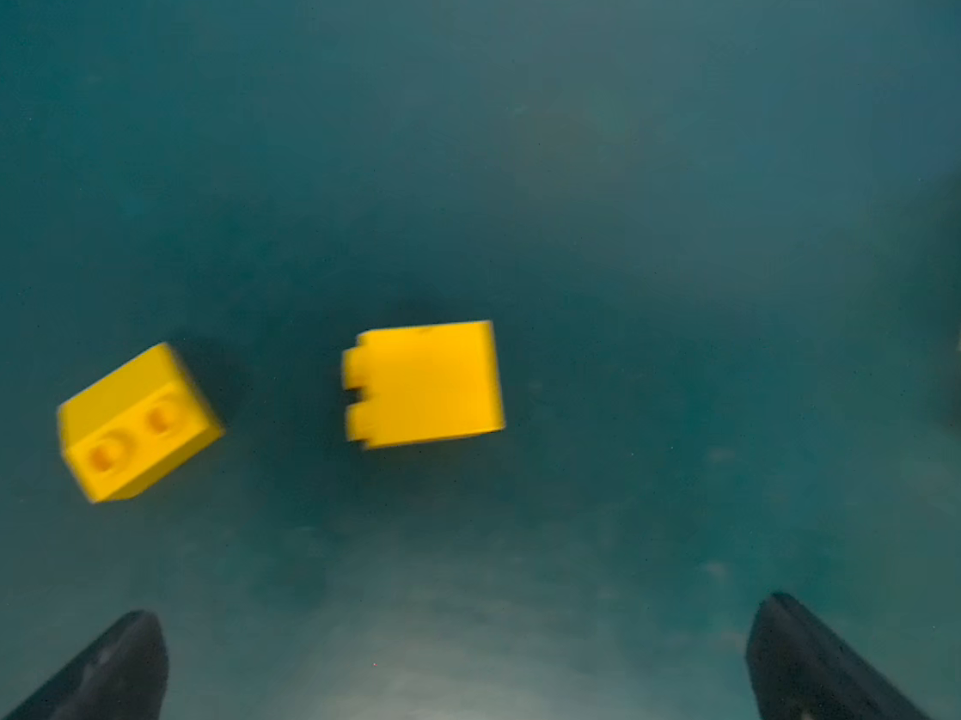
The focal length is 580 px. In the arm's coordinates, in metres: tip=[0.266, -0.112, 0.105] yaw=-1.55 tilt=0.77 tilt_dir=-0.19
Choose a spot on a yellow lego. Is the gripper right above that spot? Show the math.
Yellow lego: pixel (422, 375)
Where the gripper would land: (381, 555)
Error right in the picture ~ 0.007 m
Error up in the picture ~ 0.049 m
Picture right, in the arm's axes = (cos(yaw), sin(yaw)) = (cos(-1.55), sin(-1.55)) = (0.021, -1.000)
Picture up, in the arm's axes = (-sin(yaw), cos(yaw)) = (1.000, 0.021)
Move = error right * picture right + error up * picture up = 0.007 * (0.021, -1.000) + 0.049 * (1.000, 0.021) = (0.049, -0.006) m
Goal = tip + move = (0.266, -0.112) + (0.049, -0.006) = (0.315, -0.118) m
Distance to move = sqrt(0.049**2 + (-0.006)**2) = 0.049 m
Lined up (within 0.02 m)? 0.049 >= 0.02, so no
